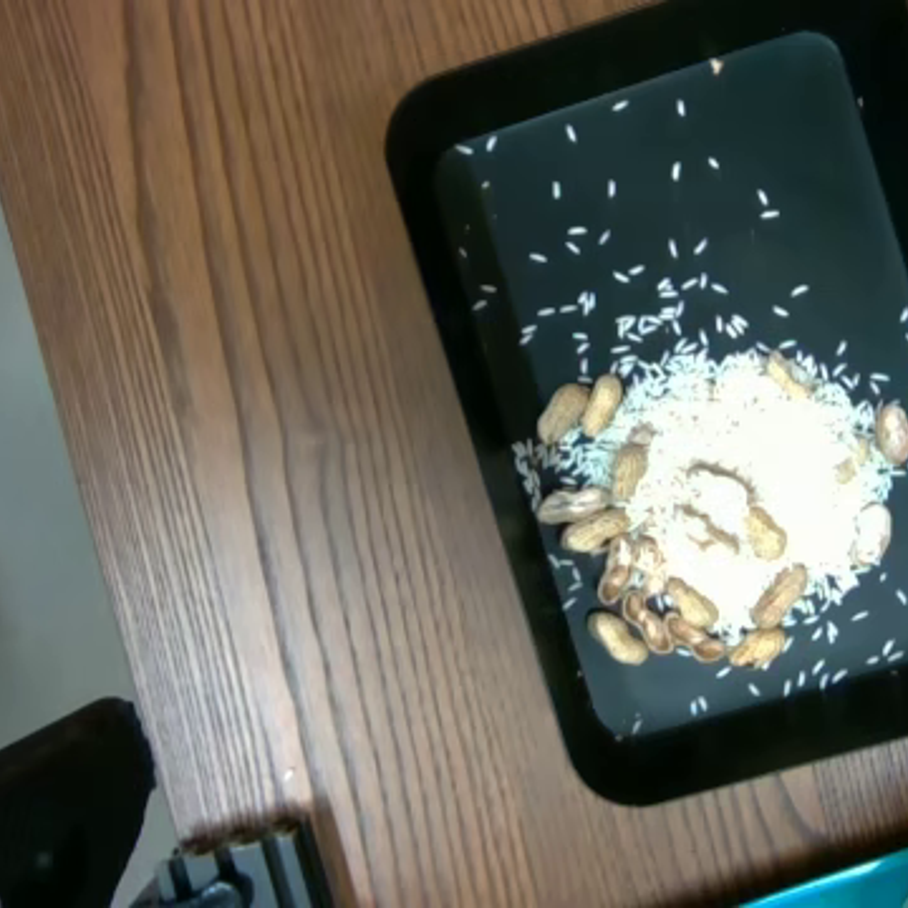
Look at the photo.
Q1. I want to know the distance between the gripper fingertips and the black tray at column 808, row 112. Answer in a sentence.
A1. The distance from the fingertips to the black tray is 296 millimetres.

